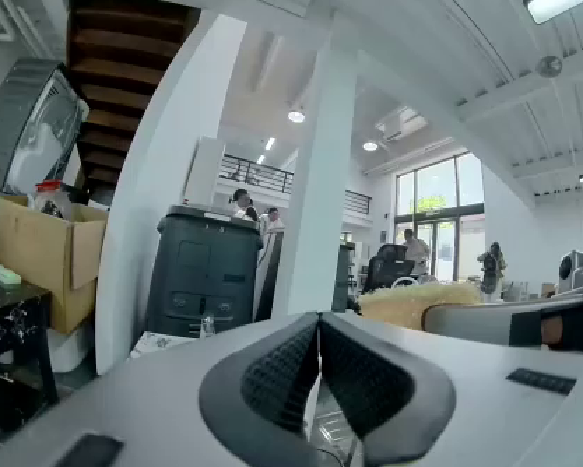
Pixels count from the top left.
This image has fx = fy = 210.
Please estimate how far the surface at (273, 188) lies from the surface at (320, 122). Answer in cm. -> 553.9 centimetres.
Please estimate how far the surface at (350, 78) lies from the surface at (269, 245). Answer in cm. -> 123.4 centimetres.
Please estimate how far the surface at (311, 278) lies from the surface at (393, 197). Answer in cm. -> 652.6 centimetres.
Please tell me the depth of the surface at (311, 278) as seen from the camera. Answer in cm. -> 90.7 centimetres.
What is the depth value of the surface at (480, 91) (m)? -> 1.293 metres.
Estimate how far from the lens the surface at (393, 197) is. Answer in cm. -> 639.2 centimetres.
